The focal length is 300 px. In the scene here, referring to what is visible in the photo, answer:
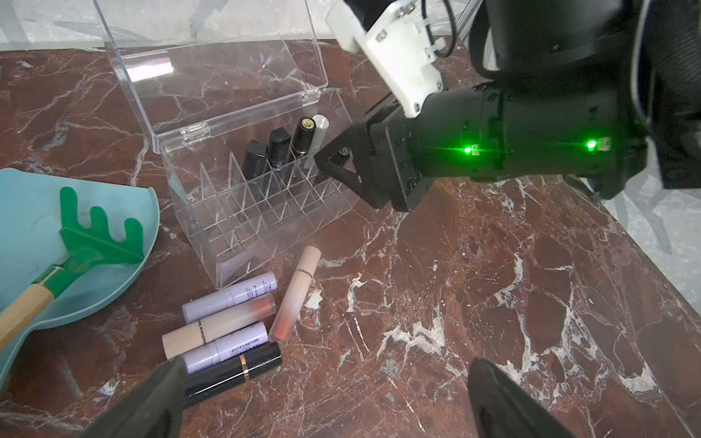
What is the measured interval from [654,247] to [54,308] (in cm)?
87.1

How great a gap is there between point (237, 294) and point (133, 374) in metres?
0.092

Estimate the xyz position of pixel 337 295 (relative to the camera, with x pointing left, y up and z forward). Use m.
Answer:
(0.015, -0.074, 0.316)

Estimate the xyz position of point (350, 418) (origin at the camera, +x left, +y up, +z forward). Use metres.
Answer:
(0.001, -0.162, 0.271)

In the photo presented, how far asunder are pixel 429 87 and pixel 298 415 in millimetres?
264

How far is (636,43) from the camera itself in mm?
134

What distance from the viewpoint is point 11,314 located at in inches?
7.11

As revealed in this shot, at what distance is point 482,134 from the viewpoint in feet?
0.608

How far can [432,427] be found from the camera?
0.965 feet

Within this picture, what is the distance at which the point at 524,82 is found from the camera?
0.171m

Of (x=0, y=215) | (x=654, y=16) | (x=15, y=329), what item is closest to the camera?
(x=654, y=16)

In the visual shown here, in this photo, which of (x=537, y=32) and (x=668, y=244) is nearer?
(x=537, y=32)

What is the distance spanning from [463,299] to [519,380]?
0.092 metres

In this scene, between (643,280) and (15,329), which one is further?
(643,280)

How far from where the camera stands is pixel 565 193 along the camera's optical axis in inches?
21.90

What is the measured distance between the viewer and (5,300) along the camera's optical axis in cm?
20.8

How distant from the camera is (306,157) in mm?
318

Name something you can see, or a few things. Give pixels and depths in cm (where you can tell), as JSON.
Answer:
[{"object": "clear organizer", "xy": [221, 221]}, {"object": "green rake", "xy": [95, 236], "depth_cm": 23.7}]
